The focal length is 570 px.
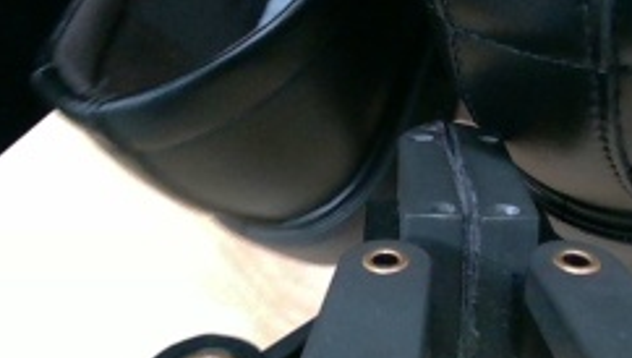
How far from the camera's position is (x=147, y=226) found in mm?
389

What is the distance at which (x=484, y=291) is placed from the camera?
0.260 ft

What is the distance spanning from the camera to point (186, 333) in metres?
0.323

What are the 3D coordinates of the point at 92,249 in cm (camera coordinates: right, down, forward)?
(-14.3, 4.5, 39.9)

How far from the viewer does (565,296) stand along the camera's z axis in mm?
63

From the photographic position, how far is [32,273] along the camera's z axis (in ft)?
1.352

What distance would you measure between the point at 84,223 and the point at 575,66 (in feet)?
1.324

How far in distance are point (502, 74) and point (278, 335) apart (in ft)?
0.787

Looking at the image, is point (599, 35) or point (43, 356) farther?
point (43, 356)

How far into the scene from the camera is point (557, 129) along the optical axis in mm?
79

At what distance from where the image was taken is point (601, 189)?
3.32 inches

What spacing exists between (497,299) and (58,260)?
384 mm

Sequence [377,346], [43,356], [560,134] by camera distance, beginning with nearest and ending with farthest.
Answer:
[377,346], [560,134], [43,356]

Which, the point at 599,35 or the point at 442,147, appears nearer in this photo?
the point at 599,35

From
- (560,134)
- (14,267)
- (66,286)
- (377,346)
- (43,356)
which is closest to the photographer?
(377,346)

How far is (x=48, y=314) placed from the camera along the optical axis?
0.381 m

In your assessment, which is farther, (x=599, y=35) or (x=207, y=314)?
(x=207, y=314)

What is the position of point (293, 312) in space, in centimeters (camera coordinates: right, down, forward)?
(-1.0, 6.7, 29.9)

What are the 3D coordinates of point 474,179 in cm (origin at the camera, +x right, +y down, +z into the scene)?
(2.4, 0.0, 8.5)

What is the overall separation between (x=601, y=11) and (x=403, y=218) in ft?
0.126

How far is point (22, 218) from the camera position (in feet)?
1.497

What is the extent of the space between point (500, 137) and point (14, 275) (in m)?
0.406

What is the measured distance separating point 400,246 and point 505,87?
0.028m
